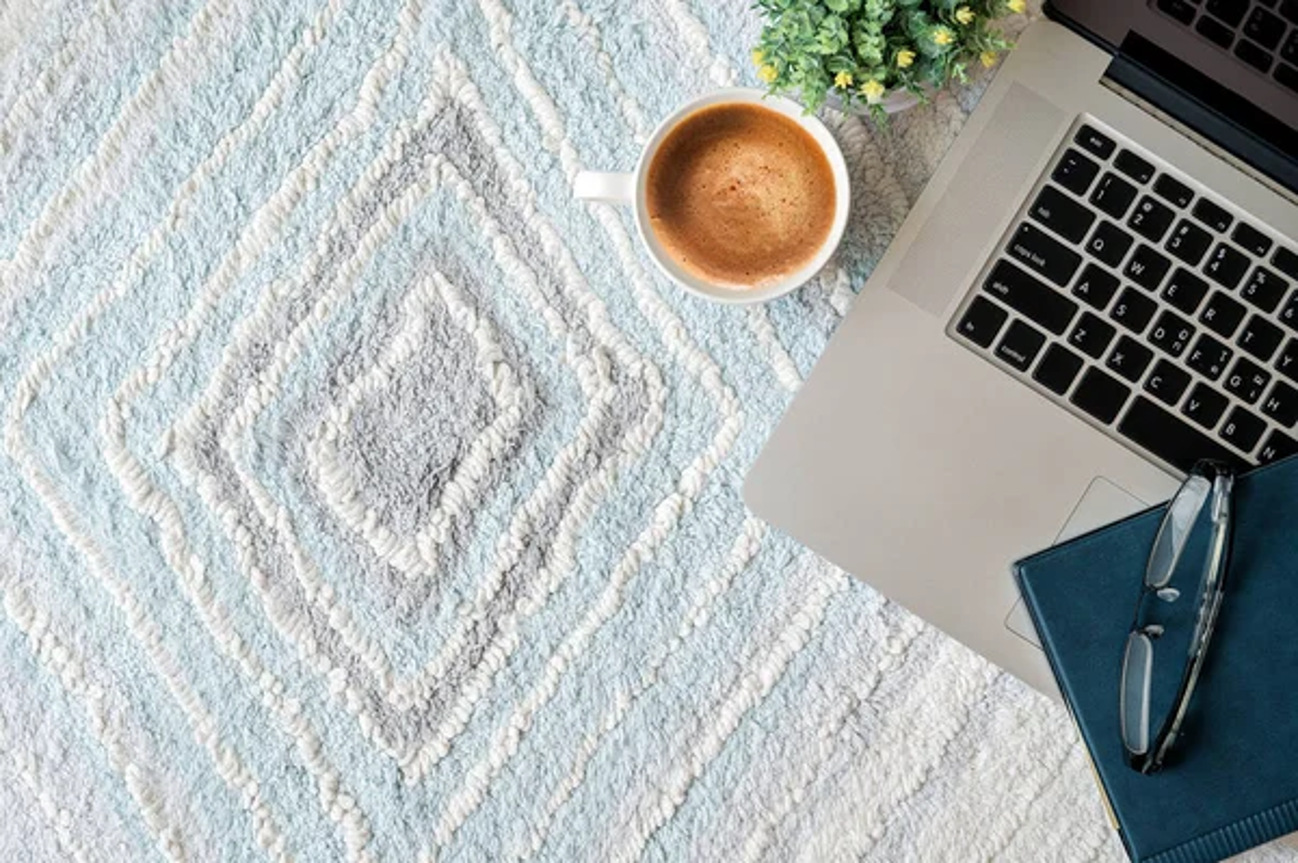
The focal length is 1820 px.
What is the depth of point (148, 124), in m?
0.873
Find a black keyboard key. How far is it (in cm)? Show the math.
Pixel: (1171, 437)
Endpoints: (1126, 416), (1240, 466)
Size in pixels = sqrt((1240 - 1126)^2 + (466 - 416)^2) = 124 px
Physical size: about 5.2 cm
Depth = focal length * physical size / size in pixels = 1820 * 5.2 / 124 = 76.3 cm
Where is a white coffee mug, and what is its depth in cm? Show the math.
Pixel: (641, 208)
Endpoints: (574, 191), (851, 202)
Size in pixels = sqrt((851 - 574)^2 + (202 - 191)^2) = 277 px
Physical size: about 12.1 cm
Depth = focal length * physical size / size in pixels = 1820 * 12.1 / 277 = 79.5 cm
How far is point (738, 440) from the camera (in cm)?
84.9
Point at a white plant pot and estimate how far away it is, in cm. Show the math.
Pixel: (885, 102)
Endpoints: (827, 104), (931, 98)
Size in pixels = sqrt((931 - 827)^2 + (104 - 98)^2) = 104 px
Physical size: about 4.5 cm
Depth = focal length * physical size / size in pixels = 1820 * 4.5 / 104 = 78.8 cm
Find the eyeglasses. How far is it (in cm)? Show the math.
Pixel: (1175, 615)
Endpoints: (1138, 771), (1214, 461)
Size in pixels = sqrt((1214 - 1138)^2 + (771 - 461)^2) = 319 px
Physical size: about 13.0 cm
Depth = focal length * physical size / size in pixels = 1820 * 13.0 / 319 = 74.2 cm
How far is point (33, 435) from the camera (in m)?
0.882
